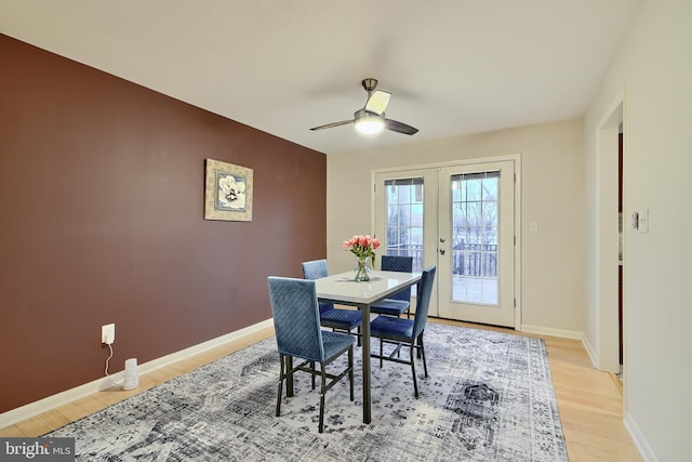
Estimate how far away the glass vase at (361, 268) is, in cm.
277.8
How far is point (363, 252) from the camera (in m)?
2.760
